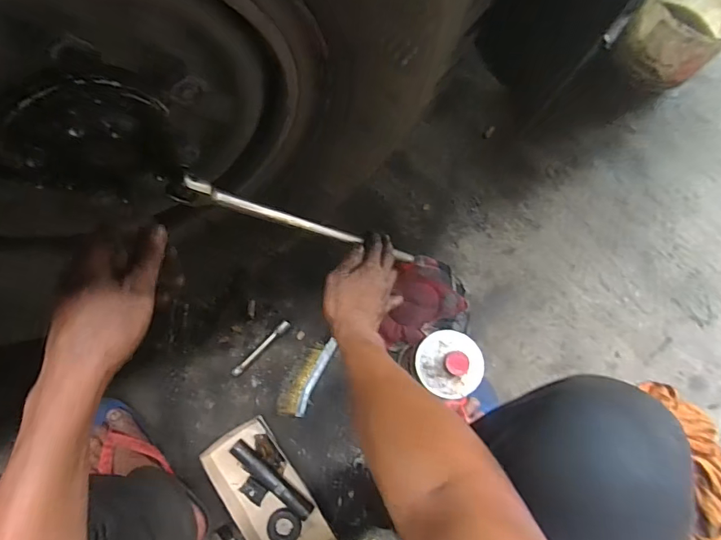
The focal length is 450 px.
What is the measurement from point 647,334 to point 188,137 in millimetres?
780

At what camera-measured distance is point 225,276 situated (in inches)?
29.59

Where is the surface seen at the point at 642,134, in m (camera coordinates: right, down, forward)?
(0.512, -0.246, 0.863)

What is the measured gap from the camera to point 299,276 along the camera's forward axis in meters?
0.777

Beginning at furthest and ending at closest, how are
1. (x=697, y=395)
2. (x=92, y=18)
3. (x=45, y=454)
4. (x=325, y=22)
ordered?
(x=697, y=395) > (x=325, y=22) > (x=92, y=18) > (x=45, y=454)

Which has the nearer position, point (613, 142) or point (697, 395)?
point (697, 395)

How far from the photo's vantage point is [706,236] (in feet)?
2.731

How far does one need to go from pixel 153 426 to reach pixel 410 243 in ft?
1.752

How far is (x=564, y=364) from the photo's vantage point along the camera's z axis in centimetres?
76.2

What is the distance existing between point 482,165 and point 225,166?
535mm

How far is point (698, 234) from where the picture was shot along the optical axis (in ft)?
2.733

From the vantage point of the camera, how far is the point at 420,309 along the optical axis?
2.464 ft

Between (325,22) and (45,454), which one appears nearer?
(45,454)

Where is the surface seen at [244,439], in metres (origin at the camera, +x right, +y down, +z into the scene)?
(-0.185, 0.268, 0.683)

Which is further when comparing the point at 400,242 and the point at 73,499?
the point at 400,242

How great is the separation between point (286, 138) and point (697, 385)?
77.2 cm

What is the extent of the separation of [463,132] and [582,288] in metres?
0.353

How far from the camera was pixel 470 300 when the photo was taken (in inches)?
30.96

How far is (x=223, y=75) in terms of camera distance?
1.285 feet

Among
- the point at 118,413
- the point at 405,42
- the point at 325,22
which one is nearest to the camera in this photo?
the point at 325,22

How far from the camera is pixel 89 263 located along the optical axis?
0.312 metres

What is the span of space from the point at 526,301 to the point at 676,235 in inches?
11.69

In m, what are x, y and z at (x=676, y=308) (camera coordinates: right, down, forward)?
(0.537, 0.067, 0.799)
